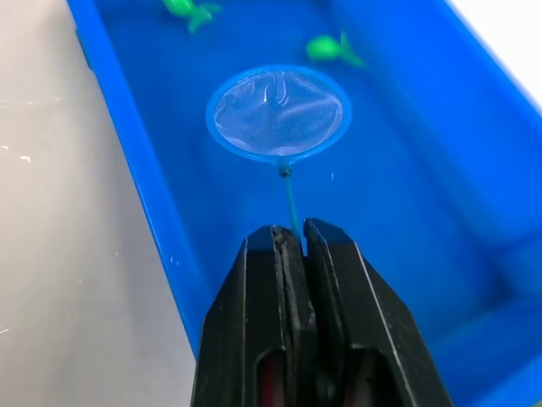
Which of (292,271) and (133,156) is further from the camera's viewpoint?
(133,156)

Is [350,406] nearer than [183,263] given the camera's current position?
Yes

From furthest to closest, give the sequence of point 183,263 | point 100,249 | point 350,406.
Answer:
point 100,249 > point 183,263 > point 350,406

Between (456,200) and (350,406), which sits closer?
(350,406)

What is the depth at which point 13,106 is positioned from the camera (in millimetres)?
203

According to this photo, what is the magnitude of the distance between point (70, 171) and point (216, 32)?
5.01 inches

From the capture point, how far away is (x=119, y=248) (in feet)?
0.586

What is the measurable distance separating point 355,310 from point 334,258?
1.2cm

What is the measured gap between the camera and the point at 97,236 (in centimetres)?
18.0

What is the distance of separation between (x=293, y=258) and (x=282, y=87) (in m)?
0.135

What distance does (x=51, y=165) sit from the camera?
0.630 ft

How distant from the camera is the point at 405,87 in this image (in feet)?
0.774

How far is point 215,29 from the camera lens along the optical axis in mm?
232

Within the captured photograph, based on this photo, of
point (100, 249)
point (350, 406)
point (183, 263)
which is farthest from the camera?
point (100, 249)

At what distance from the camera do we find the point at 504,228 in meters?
0.203

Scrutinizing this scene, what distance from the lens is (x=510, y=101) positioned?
185 millimetres

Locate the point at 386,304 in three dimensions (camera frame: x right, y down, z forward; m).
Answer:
(0.020, 0.018, 0.062)

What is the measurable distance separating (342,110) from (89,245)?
0.145m

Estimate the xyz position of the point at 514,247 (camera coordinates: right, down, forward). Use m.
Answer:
(0.139, 0.025, 0.199)

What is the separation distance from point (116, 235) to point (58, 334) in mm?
52

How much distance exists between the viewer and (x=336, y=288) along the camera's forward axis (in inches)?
2.51

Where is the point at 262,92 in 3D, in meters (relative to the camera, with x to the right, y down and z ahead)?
(-0.004, -0.058, 0.185)
